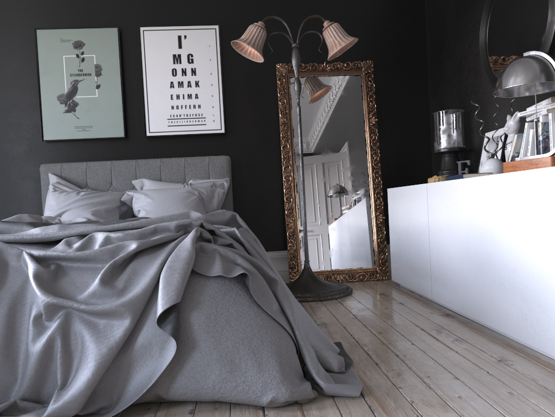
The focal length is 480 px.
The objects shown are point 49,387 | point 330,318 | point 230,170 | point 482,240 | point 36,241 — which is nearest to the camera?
point 49,387

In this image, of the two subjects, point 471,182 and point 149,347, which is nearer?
point 149,347

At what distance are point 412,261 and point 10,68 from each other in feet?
13.6

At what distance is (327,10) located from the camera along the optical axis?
4.85m

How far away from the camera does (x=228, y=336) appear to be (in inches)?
75.6

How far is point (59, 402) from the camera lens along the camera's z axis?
1.79m

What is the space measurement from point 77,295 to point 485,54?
340 cm

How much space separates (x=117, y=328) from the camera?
6.25 ft

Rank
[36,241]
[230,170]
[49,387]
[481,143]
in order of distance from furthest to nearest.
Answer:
[230,170]
[481,143]
[36,241]
[49,387]

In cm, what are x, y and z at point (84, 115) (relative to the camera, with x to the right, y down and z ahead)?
(-186, -98, 463)

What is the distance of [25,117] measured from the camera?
4635 mm

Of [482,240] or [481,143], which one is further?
[481,143]

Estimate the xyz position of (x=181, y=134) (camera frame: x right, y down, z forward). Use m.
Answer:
(-0.94, -0.82, 4.71)

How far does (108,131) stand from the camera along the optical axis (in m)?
4.65

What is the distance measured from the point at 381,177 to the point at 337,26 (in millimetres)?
1566

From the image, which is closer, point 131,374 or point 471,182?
point 131,374

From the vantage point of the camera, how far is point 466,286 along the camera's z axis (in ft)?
9.63

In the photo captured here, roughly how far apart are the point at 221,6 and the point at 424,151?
251 cm

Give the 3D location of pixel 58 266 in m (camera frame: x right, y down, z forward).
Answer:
(-0.95, 0.21, 2.09)

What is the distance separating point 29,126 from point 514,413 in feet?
15.2

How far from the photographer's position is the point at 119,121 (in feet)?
15.3

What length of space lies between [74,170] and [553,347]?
408 cm

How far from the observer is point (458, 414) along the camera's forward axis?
5.68ft
